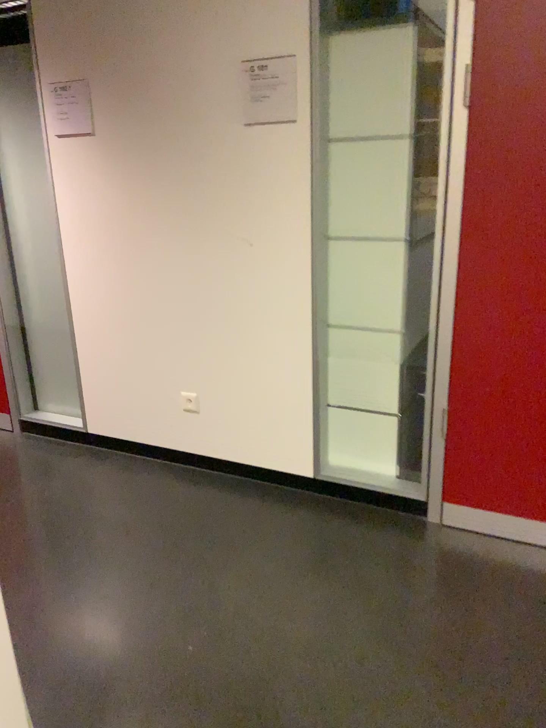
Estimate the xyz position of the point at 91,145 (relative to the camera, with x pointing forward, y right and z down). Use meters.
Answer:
(2.56, -0.77, -0.89)

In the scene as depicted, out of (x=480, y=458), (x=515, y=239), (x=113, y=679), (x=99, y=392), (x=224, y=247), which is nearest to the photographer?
(x=113, y=679)

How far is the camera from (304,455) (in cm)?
254

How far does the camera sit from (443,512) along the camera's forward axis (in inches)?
91.6

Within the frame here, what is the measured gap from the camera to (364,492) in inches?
97.8

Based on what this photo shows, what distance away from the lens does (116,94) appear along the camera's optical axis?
244cm

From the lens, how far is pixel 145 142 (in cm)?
244

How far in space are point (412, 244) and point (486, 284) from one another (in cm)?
32

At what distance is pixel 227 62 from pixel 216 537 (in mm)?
1763

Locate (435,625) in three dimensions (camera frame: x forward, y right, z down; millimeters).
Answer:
(1840, 497, 821)

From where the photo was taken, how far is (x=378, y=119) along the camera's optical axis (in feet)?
6.98

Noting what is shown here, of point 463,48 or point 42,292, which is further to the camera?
point 42,292

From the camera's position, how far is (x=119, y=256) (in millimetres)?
2668

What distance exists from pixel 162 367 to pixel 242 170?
956 millimetres

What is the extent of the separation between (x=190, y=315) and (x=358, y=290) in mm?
732

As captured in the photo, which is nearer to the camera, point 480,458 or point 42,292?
point 480,458

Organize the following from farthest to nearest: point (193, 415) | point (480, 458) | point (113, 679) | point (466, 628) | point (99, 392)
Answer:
1. point (99, 392)
2. point (193, 415)
3. point (480, 458)
4. point (466, 628)
5. point (113, 679)

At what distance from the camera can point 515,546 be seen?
221cm

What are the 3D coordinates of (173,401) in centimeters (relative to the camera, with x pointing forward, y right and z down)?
(278, -45, 21)

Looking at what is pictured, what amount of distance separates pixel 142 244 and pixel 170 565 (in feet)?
4.33

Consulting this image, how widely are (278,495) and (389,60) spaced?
5.66ft

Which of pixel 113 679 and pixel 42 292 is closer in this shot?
pixel 113 679

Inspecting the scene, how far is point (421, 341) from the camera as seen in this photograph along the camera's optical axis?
2318 mm
